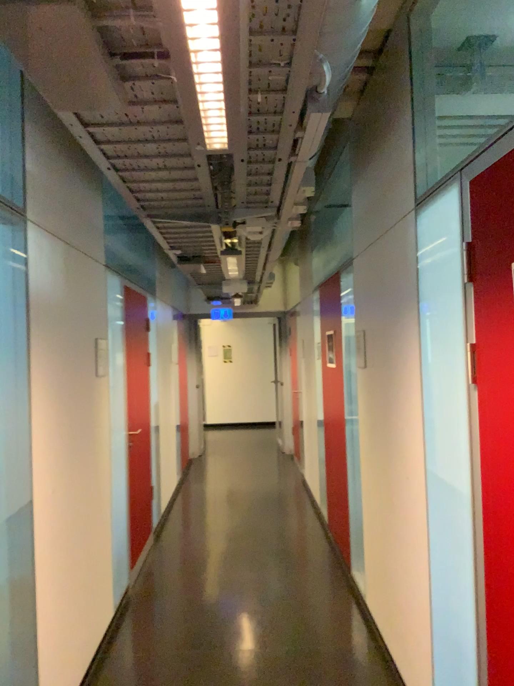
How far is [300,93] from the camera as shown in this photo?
1631 mm

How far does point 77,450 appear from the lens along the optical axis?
2801 millimetres

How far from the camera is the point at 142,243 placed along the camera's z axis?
157 inches

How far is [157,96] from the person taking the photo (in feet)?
5.20

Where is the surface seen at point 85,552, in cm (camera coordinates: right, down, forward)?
(-85, 108, 288)

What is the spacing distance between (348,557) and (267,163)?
2815 millimetres

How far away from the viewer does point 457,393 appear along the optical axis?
1.79m

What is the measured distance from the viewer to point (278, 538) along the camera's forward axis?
4.75 meters

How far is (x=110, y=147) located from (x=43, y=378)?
3.14 feet

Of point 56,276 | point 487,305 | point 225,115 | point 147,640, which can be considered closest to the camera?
point 225,115

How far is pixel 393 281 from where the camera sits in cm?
255

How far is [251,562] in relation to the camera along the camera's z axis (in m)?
4.27

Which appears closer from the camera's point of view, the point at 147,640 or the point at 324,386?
the point at 147,640

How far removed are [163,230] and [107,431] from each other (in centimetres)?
124

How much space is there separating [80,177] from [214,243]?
3.42 feet

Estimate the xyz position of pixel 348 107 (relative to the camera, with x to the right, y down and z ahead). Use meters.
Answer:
(0.54, -1.33, 3.36)

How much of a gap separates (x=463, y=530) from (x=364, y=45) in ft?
6.89

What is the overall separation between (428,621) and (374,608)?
37.2 inches

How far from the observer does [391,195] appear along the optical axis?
2.52 metres

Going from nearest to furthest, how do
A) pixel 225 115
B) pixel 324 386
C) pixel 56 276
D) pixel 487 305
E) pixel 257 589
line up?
pixel 225 115 → pixel 487 305 → pixel 56 276 → pixel 257 589 → pixel 324 386

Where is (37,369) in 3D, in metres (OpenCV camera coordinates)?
(-0.86, 0.13, 2.26)

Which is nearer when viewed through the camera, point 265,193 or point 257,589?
point 265,193
